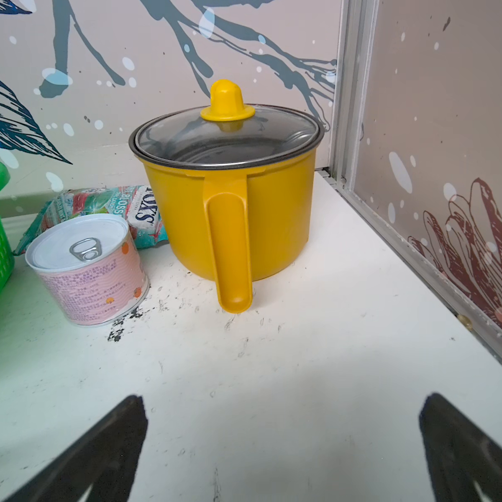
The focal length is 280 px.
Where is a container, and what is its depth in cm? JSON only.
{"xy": [228, 157], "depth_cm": 20.5}
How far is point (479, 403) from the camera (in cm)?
19.6
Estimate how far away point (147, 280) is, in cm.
27.7
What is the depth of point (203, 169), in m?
0.196
